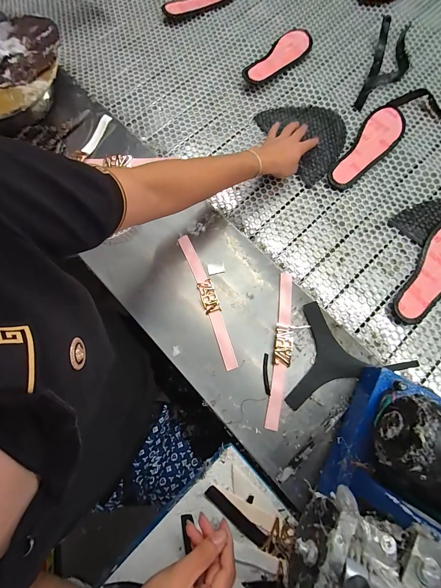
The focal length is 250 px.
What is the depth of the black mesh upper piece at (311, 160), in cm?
54.3
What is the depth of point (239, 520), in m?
0.364
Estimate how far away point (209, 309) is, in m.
0.443
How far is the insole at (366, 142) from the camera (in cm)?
52.3
